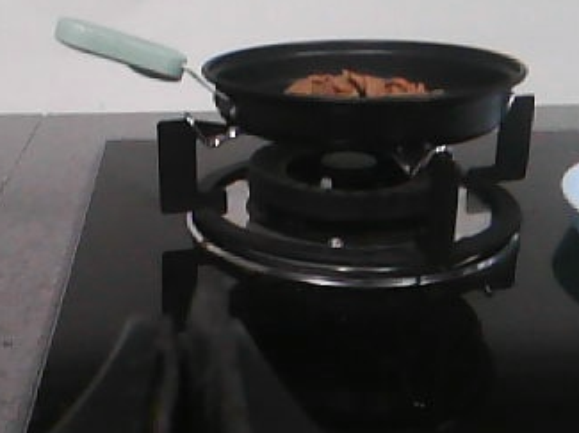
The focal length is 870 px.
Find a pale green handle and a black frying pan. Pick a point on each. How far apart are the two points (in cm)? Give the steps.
Pale green handle: at (150, 59), depth ≈ 41.3 cm
Black frying pan: at (460, 70), depth ≈ 49.6 cm
Difference in the image plane ≈ 17.1 cm
Depth difference = 49.6 - 41.3 = 8.3 cm
Total distance = √(difference in the image plane² + depth difference²) = √(17.1² + 8.3²) = 19.0 cm
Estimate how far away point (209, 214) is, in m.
0.46
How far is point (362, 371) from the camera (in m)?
0.34
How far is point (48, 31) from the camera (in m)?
0.72
